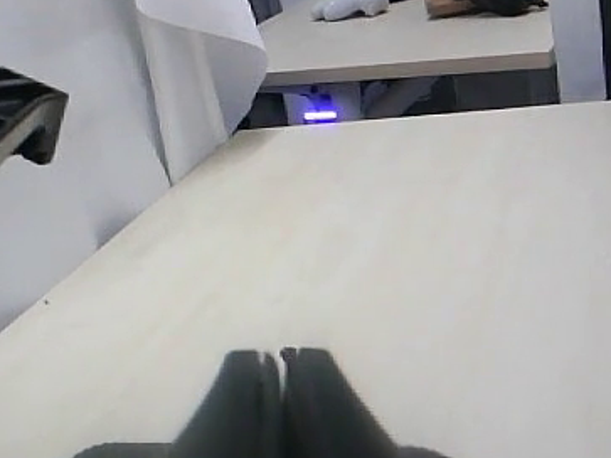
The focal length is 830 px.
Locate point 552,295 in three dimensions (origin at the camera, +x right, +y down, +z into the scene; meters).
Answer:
(0.166, 0.045, 0.559)

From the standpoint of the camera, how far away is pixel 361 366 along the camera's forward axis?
53.0 centimetres

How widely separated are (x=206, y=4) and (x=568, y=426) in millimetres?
636

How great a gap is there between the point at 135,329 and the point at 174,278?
0.08 metres

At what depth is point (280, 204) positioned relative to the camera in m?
0.81

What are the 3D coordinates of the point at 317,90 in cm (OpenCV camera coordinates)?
(2.0, -23.3, 139.0)

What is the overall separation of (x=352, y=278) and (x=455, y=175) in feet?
0.65

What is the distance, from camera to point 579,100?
44.21 inches

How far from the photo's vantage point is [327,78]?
137.1 centimetres

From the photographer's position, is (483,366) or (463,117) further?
(463,117)

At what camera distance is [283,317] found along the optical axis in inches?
23.91

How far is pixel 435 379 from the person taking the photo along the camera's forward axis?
0.50m

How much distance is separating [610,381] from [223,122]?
25.80 inches

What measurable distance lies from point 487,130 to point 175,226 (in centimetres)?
34.0

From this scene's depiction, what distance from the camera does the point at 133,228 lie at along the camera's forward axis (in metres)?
0.83

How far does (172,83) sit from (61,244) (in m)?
0.25

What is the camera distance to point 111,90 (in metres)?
0.83

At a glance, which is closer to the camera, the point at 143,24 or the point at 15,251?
the point at 15,251

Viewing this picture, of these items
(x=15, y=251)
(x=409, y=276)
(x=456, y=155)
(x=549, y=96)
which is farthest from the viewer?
(x=549, y=96)

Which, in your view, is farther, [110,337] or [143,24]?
[143,24]

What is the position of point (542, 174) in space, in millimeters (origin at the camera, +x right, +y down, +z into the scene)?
(211, -49, 744)

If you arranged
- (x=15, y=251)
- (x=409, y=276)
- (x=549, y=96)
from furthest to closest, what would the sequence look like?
(x=549, y=96)
(x=15, y=251)
(x=409, y=276)

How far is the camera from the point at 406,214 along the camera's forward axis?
2.383 ft
